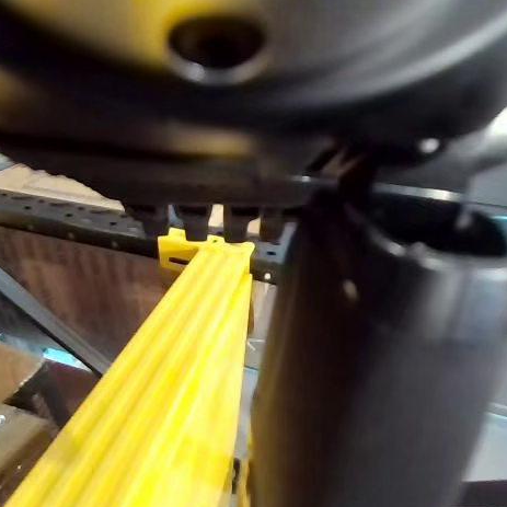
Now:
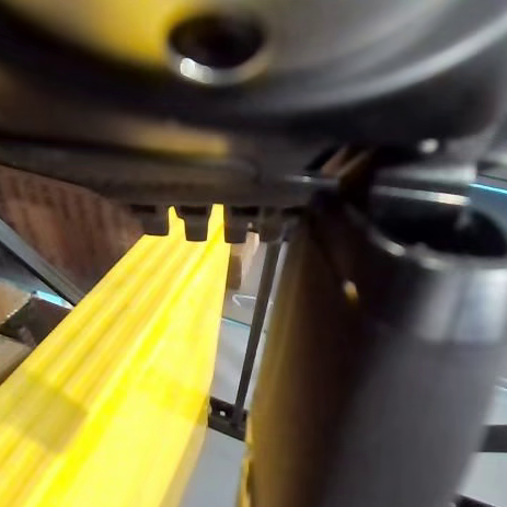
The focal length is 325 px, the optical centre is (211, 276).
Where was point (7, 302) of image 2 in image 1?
[20, 368]
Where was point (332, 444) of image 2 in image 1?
on the gripper
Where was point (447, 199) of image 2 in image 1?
moved
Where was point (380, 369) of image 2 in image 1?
on the gripper
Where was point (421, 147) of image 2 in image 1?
on the gripper
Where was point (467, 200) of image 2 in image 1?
on the gripper
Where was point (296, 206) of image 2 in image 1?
on the gripper
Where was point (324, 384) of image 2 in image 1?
on the gripper
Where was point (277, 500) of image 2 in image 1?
on the gripper
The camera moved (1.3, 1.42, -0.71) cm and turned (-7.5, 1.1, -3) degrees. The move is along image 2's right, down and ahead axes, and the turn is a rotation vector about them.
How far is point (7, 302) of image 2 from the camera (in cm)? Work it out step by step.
Same point in image 1: (20, 368)
Lens distortion: small
With the camera's turn undone = (20, 368) rotated by (7.5, -1.1, 3) degrees = (13, 314)
Parallax in y = 314 - 302 = 12 px
Pixels from centre = 314 - 276 = 38 px
Depth = (focal length * move down - pixels from centre * move ahead) / parallax = (325 * 1.42 - 38 * (-0.71)) / 12 = (461.5 - (-26.98)) / 12 = 488.48 / 12 = 40.7 cm
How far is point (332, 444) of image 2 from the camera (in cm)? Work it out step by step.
Same point in image 1: it moves with the camera, so can't triangulate
Depth ≈ 5.1 cm
